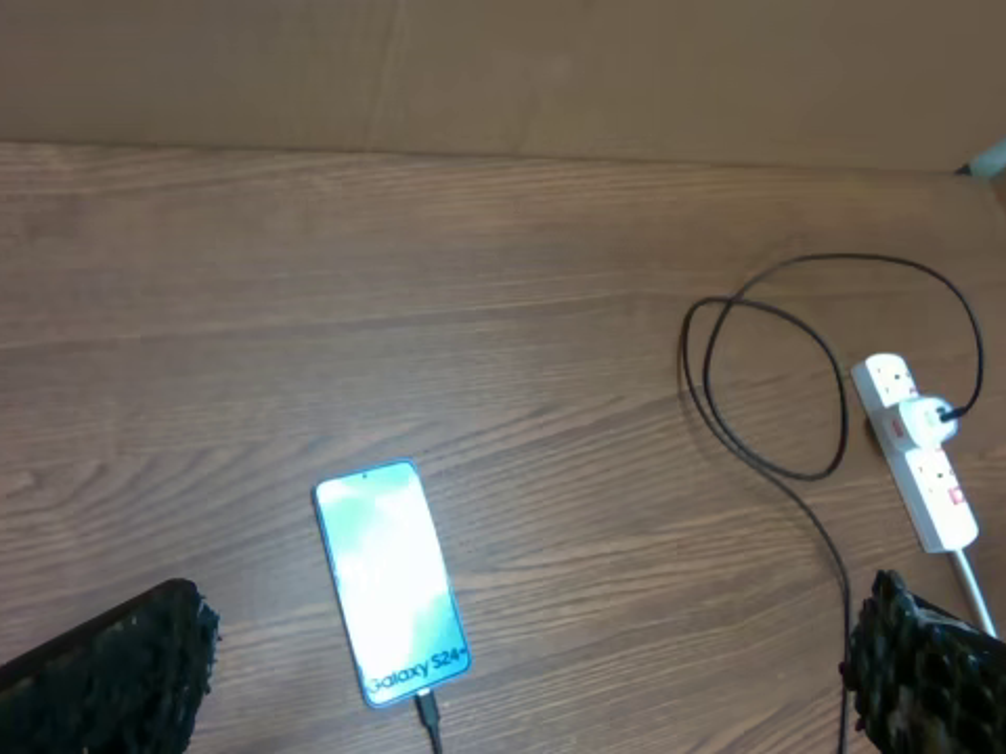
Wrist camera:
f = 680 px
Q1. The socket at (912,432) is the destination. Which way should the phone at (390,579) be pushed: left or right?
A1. right

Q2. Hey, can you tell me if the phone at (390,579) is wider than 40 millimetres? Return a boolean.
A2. true

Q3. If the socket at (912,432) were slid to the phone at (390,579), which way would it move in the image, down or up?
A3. down

